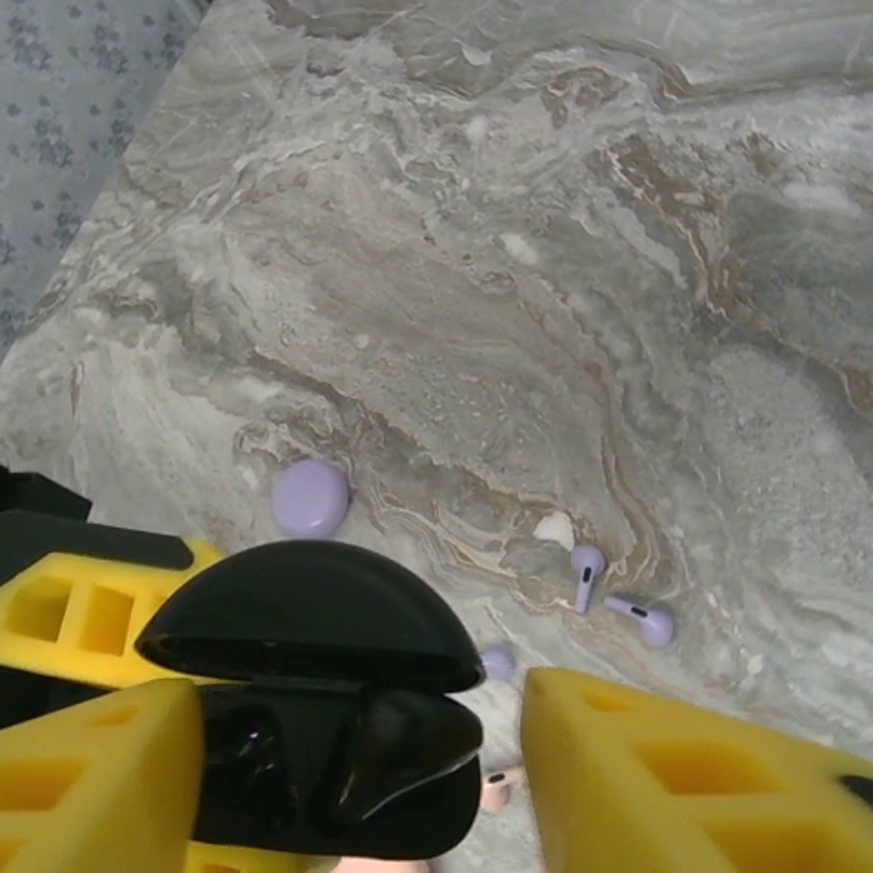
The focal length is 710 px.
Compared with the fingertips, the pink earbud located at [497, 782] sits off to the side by 6.8 cm to the right.
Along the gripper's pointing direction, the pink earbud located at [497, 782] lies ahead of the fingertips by 16.0 cm.
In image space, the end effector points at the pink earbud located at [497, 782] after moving down.
